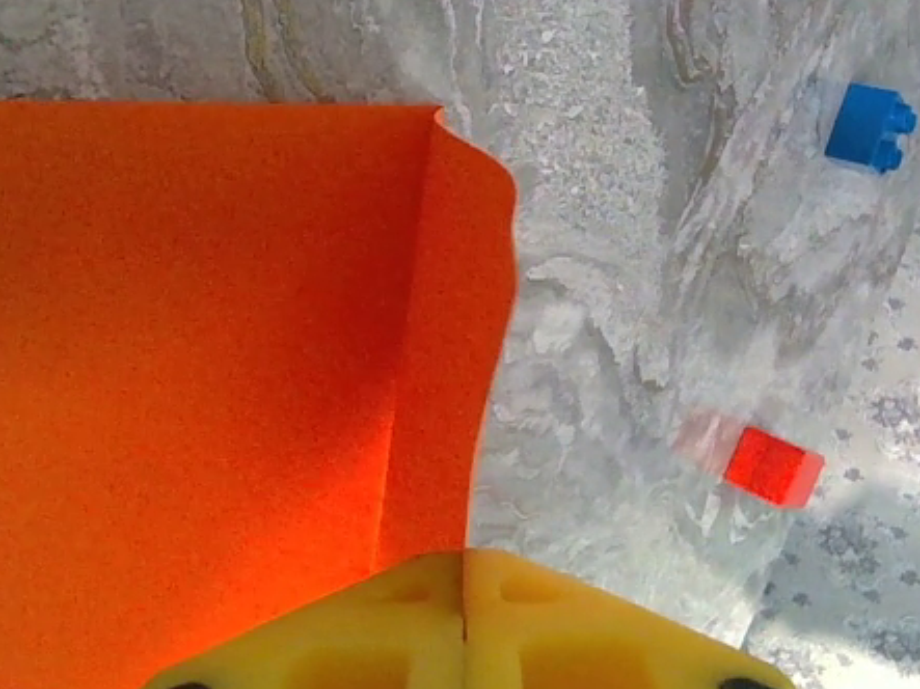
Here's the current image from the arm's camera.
direct distance the orange paper near (167, 351)–the small blue cube near (877, 117) - 31.7 cm
the small blue cube camera depth - 33.4 cm
true width of the small blue cube - 2.6 cm
